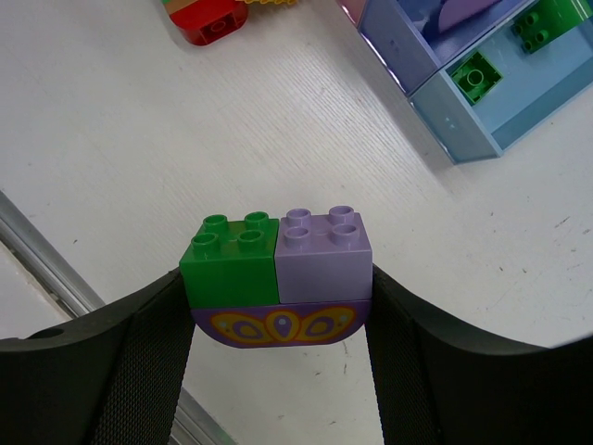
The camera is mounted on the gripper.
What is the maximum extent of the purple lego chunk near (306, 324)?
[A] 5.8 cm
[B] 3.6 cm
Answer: [A] 5.8 cm
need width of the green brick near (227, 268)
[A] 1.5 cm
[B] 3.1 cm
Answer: [B] 3.1 cm
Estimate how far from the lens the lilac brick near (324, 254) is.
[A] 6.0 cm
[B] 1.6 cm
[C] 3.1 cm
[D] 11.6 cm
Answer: [D] 11.6 cm
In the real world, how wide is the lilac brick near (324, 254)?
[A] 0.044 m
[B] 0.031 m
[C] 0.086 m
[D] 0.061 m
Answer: [B] 0.031 m
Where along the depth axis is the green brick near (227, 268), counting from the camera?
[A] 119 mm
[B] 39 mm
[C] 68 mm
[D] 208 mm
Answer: [A] 119 mm
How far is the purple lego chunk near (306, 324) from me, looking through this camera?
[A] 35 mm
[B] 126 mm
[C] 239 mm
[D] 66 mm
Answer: [B] 126 mm
